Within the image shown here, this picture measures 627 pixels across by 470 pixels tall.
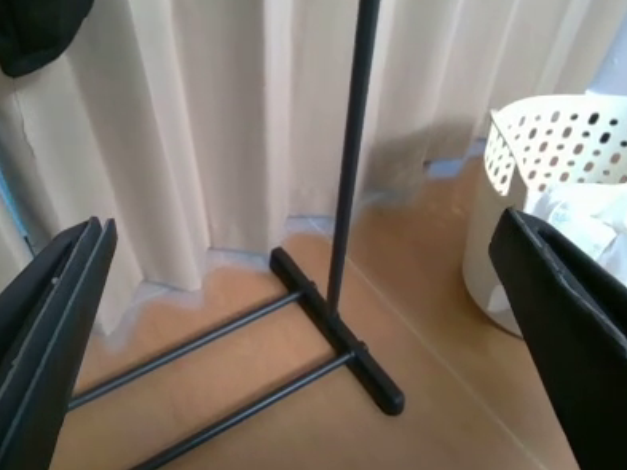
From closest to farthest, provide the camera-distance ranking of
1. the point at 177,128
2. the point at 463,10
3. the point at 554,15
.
the point at 177,128, the point at 463,10, the point at 554,15

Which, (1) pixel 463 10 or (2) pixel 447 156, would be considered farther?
(2) pixel 447 156

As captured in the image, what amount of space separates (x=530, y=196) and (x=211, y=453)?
0.626m

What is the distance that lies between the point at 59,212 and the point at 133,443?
1.320 ft

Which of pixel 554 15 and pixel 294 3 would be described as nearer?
pixel 294 3

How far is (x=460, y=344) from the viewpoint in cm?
100.2

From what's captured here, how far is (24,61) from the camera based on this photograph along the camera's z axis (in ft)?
1.607

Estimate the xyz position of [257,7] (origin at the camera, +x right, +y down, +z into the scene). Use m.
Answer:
(-0.077, -0.311, 0.717)

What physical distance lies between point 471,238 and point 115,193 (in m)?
0.655

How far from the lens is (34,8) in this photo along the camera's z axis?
465mm

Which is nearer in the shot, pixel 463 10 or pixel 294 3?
pixel 294 3

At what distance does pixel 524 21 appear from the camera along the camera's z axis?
113.8cm

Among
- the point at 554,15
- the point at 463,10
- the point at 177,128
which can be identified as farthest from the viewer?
the point at 554,15

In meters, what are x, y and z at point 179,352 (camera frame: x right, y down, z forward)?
(-0.248, 0.219, 0.946)

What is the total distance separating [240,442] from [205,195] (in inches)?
17.86

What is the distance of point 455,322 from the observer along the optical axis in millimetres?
1039

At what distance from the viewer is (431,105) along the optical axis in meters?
1.099

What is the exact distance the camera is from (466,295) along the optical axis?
1.087m

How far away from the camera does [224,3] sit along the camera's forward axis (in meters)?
0.719

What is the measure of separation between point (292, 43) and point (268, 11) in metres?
0.166

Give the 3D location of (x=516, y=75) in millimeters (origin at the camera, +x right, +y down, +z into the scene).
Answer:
(463, -367, 1261)

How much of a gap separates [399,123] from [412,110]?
0.122 feet

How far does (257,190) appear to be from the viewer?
969mm
